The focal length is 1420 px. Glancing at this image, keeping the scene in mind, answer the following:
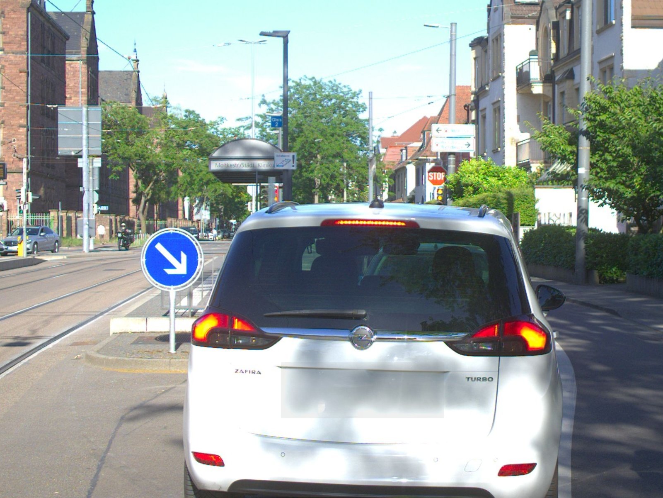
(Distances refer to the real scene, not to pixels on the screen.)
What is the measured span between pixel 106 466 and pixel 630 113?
2322 centimetres

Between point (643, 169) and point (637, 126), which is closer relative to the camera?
point (637, 126)

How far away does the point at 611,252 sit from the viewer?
112ft

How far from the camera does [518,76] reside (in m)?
66.8

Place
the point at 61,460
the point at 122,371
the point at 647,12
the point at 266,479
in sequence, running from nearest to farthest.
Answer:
1. the point at 266,479
2. the point at 61,460
3. the point at 122,371
4. the point at 647,12

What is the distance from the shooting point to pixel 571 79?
60.7m

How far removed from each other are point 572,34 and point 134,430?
54.2 m

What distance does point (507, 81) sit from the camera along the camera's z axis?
69.9 metres

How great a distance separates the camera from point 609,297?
29.3 m

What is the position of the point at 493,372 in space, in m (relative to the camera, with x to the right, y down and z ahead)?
(0.71, 0.54, 6.23)

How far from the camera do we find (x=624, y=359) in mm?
16762

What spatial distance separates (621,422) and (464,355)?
555 cm

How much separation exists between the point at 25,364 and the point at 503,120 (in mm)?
57383

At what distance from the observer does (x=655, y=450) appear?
1005 cm

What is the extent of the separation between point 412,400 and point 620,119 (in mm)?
28436

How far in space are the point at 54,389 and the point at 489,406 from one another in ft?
24.8

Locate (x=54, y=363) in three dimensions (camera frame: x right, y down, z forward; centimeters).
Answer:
(-299, 123, 1536)

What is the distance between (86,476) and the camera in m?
8.60

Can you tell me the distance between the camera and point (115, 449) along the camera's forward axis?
963cm

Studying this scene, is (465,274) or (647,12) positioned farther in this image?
(647,12)

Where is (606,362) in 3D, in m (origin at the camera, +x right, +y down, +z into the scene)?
(3.16, 1.30, 16.29)

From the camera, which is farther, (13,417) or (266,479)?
(13,417)

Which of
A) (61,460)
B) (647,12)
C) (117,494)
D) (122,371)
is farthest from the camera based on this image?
(647,12)
